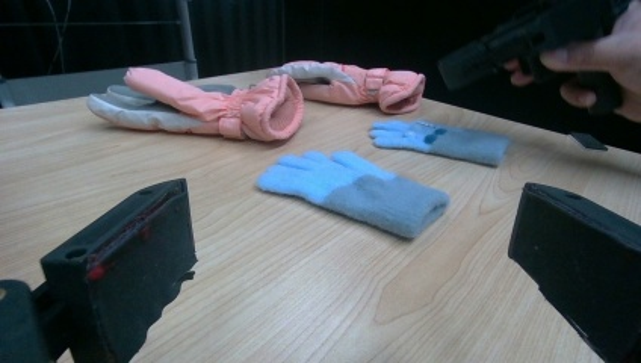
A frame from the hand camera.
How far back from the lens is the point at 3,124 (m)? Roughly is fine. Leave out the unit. 0.34
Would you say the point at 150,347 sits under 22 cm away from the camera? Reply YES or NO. YES
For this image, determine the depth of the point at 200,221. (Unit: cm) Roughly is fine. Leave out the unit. 21
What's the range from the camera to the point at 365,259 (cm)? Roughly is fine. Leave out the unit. 19
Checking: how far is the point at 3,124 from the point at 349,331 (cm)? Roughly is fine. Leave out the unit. 41
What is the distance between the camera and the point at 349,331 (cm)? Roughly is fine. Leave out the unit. 15
